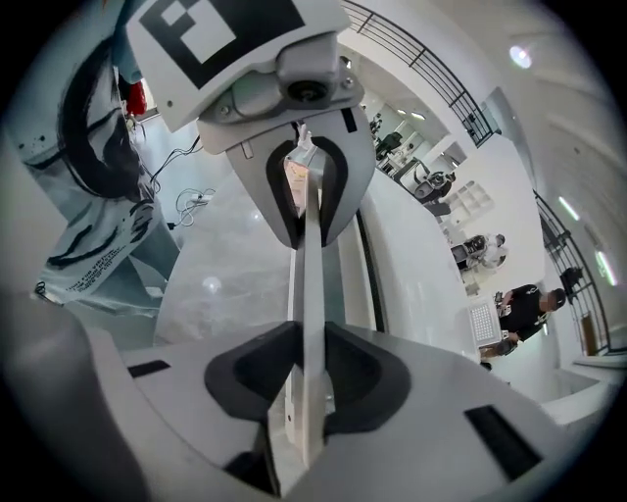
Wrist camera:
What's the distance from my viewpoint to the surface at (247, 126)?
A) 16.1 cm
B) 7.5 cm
B) 7.5 cm

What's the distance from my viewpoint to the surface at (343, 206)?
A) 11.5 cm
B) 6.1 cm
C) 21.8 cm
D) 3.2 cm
A) 11.5 cm

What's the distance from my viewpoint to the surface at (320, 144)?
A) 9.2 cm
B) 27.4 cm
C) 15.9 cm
A) 9.2 cm

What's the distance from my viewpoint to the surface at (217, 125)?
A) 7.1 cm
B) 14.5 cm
A) 7.1 cm

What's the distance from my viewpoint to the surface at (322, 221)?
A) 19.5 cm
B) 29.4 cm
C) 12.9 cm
C) 12.9 cm

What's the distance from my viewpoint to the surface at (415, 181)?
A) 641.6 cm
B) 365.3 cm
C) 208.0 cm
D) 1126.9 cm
B) 365.3 cm

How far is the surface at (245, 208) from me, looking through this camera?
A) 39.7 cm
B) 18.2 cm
A) 39.7 cm

